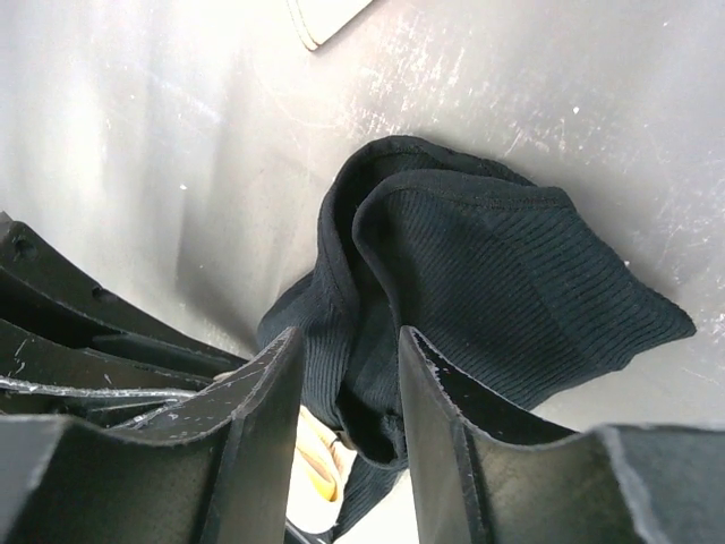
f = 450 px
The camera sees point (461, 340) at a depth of 15 cm.
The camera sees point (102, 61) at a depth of 22 cm.
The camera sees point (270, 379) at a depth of 10 cm.
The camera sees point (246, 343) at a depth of 23 cm.
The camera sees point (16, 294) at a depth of 16 cm.
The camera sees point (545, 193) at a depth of 12 cm.
